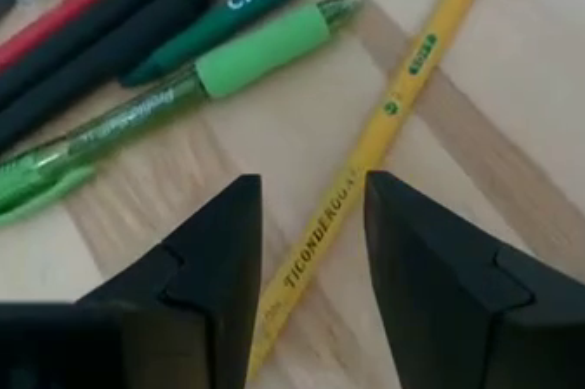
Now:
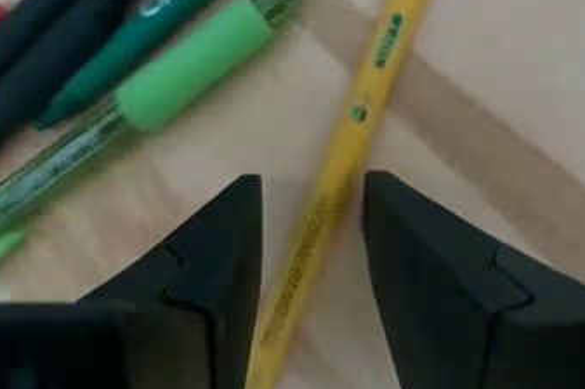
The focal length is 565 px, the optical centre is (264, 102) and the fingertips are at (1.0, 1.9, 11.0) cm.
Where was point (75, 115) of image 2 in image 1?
[155, 79]
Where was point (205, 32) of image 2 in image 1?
[275, 26]
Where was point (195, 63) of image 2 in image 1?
[264, 49]
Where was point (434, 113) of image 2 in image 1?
[450, 118]
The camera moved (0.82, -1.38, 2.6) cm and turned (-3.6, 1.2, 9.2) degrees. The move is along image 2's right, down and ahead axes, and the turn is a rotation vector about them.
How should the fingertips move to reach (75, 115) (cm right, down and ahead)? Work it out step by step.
Match in image 1: (155, 79)
Lens distortion: small
Without the rotation = (155, 79) rotated by (3.6, -1.2, -9.2) degrees = (137, 62)
Parallax in x = 137 - 75 = 62 px
Pixels from centre = 137 - 264 = -127 px
Depth = (focal length × move right - pixels from centre × move ahead) / parallax = (565 × 0.82 - (-127) × 2.6) / 62 = (463.3 - (-330.2)) / 62 = 793.5 / 62 = 12.8 cm
Right of the camera = (x - centre x) × depth / focal length = (75 - 264) × 12.8 / 565 = -4.3 cm
Down from the camera = (y - centre y) × depth / focal length = (115 - 102) × 12.8 / 565 = 0.3 cm
Offset = (right, down, depth) - fingertips = (-4.3, 0.3, 12.8) - (1.0, 1.9, 11.0) = (-5.3, -1.6, 1.8) cm
Between the fingers? no
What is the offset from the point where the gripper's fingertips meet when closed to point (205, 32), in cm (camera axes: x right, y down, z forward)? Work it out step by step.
Match in image 1: (275, 26)
Lens distortion: small
Without the rotation = (275, 26) rotated by (3.6, -1.2, -9.2) degrees = (248, -10)
Parallax in x = 248 - 205 = 43 px
Pixels from centre = 248 - 264 = -16 px
Depth = (focal length × move right - pixels from centre × move ahead) / parallax = (565 × 0.82 - (-16) × 2.6) / 43 = (463.3 - (-41.6)) / 43 = 504.9 / 43 = 11.7 cm
Right of the camera = (x - centre x) × depth / focal length = (205 - 264) × 11.7 / 565 = -1.2 cm
Down from the camera = (y - centre y) × depth / focal length = (32 - 102) × 11.7 / 565 = -1.4 cm
Offset = (right, down, depth) - fingertips = (-1.2, -1.4, 11.7) - (1.0, 1.9, 11.0) = (-2.2, -3.3, 0.7) cm
Between the fingers? no
